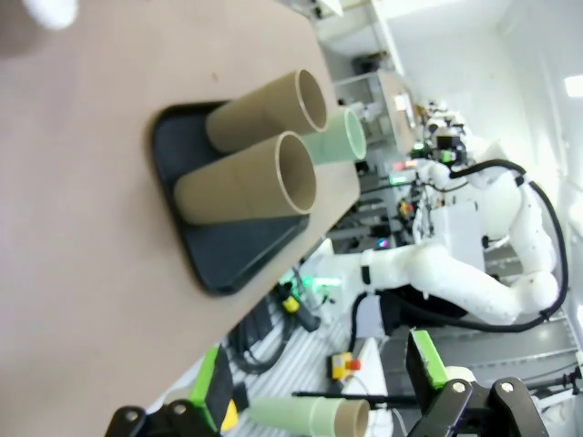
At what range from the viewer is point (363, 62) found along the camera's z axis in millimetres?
4321

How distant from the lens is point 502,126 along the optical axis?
151.20 inches

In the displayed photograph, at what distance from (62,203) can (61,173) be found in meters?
0.030

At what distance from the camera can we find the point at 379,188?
2234 mm

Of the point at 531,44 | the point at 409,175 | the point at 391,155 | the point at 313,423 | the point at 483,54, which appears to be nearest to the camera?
the point at 313,423

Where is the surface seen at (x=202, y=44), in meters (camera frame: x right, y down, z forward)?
(-0.142, -0.289, 0.467)

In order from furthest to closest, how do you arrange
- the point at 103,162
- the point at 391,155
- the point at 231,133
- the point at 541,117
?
the point at 541,117 → the point at 391,155 → the point at 231,133 → the point at 103,162

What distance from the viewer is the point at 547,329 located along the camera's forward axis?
295.6cm

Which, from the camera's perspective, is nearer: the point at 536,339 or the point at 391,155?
the point at 391,155

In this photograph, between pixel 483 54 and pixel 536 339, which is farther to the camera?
pixel 483 54

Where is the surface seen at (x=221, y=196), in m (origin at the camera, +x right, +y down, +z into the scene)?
(-0.073, -0.029, 0.346)

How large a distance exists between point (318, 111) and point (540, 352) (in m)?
3.774

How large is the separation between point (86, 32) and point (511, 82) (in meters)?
5.011

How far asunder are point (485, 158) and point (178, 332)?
33.58 inches

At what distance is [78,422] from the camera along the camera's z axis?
228 millimetres

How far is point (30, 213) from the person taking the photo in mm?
233

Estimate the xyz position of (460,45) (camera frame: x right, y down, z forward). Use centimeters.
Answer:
(240.2, -252.2, 379.4)

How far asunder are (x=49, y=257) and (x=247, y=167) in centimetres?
21.1

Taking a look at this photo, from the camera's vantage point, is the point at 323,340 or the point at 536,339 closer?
the point at 323,340

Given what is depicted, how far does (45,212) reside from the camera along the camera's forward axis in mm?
246

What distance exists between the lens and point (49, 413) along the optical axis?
0.676ft

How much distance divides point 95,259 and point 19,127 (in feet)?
0.502

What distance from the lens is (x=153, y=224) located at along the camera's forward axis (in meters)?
0.360
